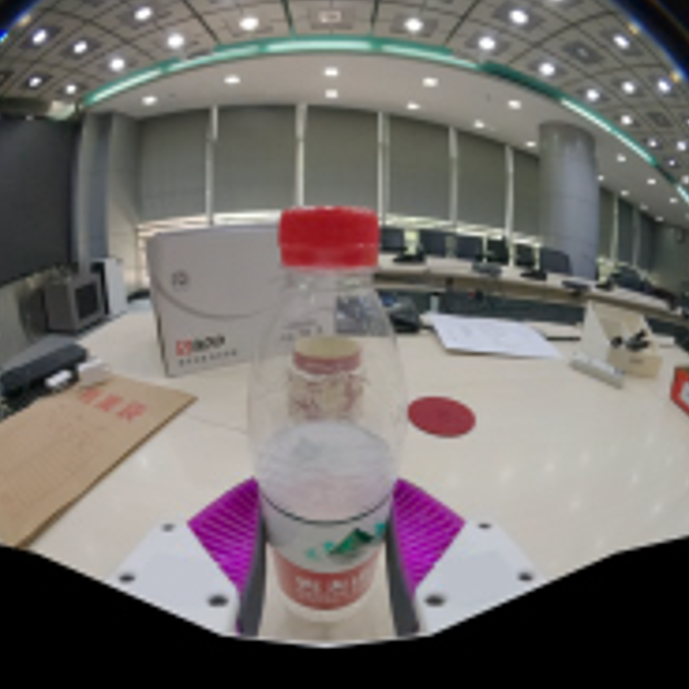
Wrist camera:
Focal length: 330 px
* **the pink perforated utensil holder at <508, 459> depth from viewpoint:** Not in the image.
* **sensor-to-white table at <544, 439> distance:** 34 centimeters.
